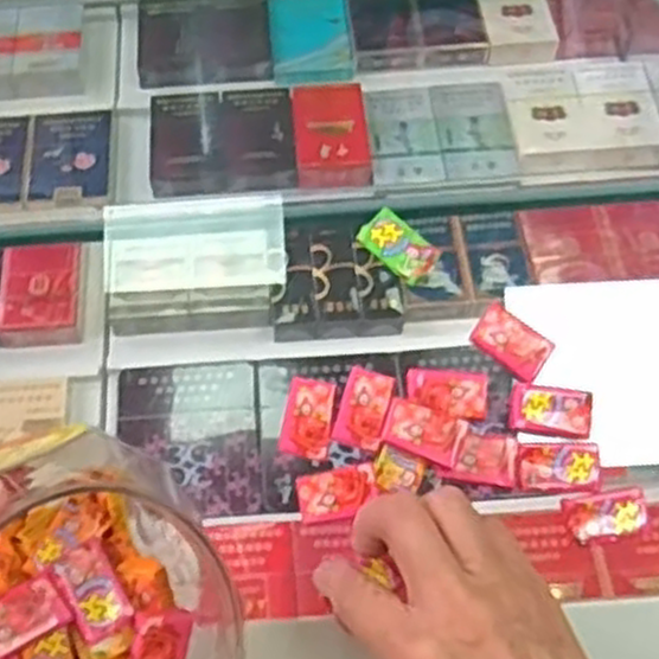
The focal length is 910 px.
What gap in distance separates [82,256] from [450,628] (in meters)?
0.408

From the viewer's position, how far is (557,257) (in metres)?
0.644

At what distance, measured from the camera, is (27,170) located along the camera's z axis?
67.9cm

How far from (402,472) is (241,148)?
0.347 metres

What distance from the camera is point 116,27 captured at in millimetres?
752

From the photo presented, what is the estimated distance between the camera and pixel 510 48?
741 mm

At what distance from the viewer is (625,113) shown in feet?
2.313

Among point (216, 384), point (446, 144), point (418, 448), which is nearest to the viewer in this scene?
point (418, 448)

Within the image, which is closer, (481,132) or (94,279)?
(94,279)

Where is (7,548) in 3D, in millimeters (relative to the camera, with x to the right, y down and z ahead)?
(-128, 87, 356)

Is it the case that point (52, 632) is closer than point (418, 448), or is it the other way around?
point (52, 632)

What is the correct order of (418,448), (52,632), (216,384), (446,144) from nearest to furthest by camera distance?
1. (52,632)
2. (418,448)
3. (216,384)
4. (446,144)

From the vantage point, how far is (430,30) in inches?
29.64

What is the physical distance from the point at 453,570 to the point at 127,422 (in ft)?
0.993

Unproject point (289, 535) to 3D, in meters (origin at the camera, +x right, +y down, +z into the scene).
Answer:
(-0.024, 0.122, 0.540)

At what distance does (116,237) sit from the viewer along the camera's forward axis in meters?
0.630

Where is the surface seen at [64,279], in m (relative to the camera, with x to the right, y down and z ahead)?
(-0.183, -0.035, 0.619)

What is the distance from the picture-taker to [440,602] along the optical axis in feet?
1.089

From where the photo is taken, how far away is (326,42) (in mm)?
746

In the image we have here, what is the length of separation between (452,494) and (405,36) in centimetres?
50.0

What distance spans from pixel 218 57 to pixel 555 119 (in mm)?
269

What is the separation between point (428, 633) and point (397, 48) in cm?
53.9
